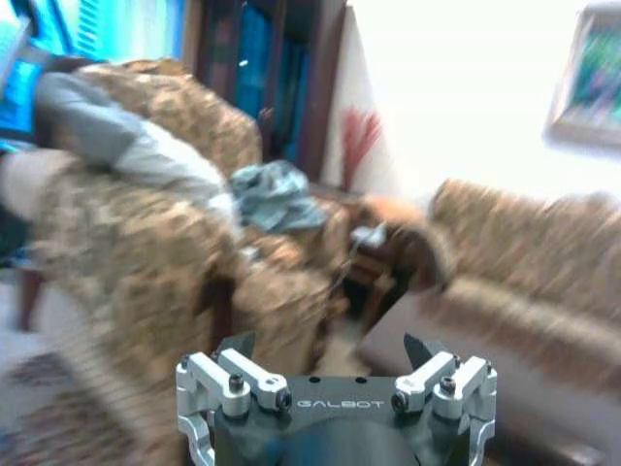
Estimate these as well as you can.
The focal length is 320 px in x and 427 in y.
How far away does the surface at [270, 89] sit from the point where this was shot (m)? Format: JSON
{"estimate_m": 2.97}

How far away does the surface at [292, 299] sit from the point where this was shot (m)? Format: JSON
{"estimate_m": 1.21}

How far away does the surface at [200, 82] sit from the point where this was shot (m)? Format: JSON
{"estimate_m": 3.36}

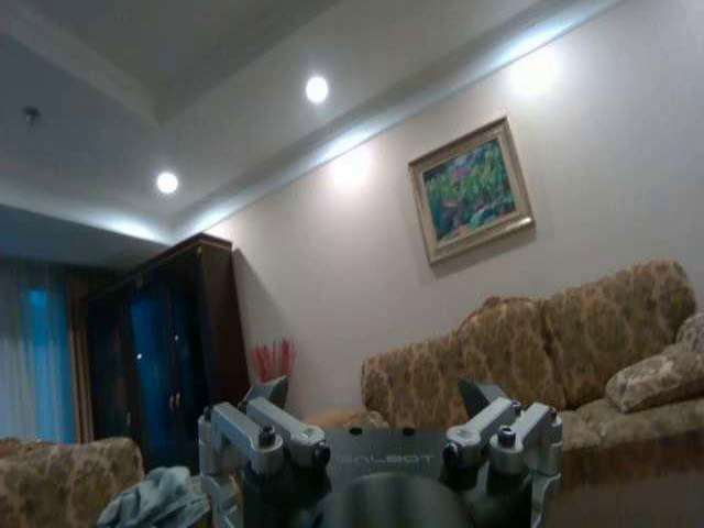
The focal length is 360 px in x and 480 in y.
How far away does the surface at [20, 123] sit from the point where this was shot (m)? Format: JSON
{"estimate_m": 2.27}

How far away does the surface at [254, 218] sit from the point where this was shot (m)? Format: JSON
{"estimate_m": 3.50}

How far away does the surface at [168, 128] sit from the point where this was shot (m)? Format: JSON
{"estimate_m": 2.69}

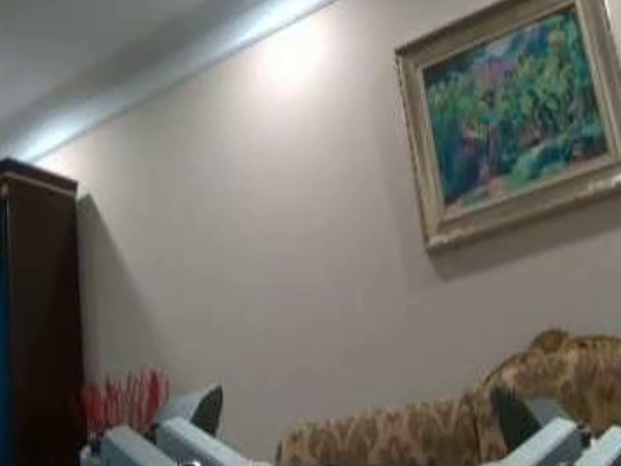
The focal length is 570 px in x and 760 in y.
How far away does the surface at [439, 411] sit from the point where this was shot (m)? Format: JSON
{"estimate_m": 1.90}

How far away does the surface at [500, 294] sit from the point where this was shot (m)? Format: JSON
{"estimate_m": 2.11}

How far away does the surface at [514, 232] sit from the point where this was shot (m)? Format: JSON
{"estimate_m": 2.12}

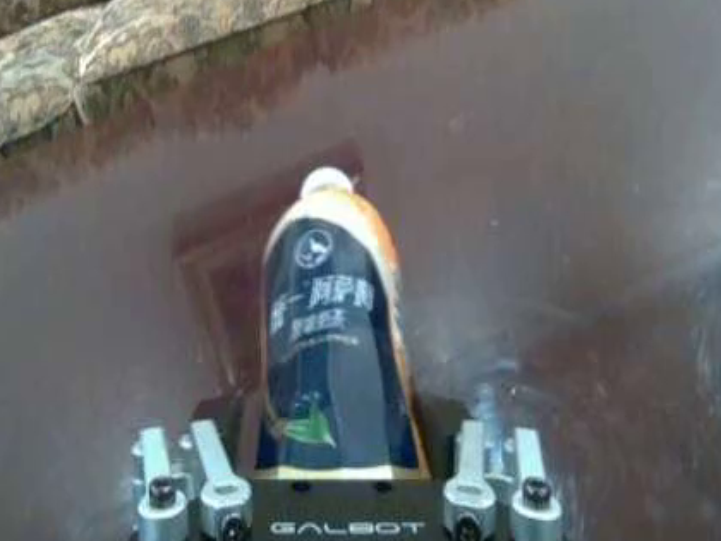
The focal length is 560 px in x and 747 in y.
How far away does the surface at [225, 9] sit from the point where this was shot (m)? Format: JSON
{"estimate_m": 1.01}

How far away does the surface at [83, 88] sit from the point where this was shot (m)? Format: JSON
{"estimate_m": 0.96}

How far away does the surface at [23, 36] sit from the point where this was shot (m)? Format: JSON
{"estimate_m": 1.27}

